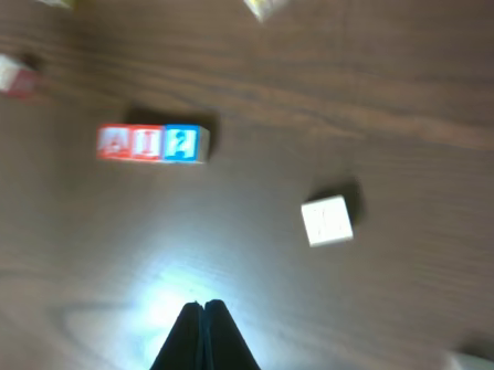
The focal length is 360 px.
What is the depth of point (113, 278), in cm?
34.8
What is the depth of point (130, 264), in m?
0.341
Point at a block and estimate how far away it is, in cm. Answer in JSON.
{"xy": [326, 215], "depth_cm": 25.5}
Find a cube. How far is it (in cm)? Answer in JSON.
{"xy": [186, 141], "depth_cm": 28.5}
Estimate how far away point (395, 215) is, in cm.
26.7
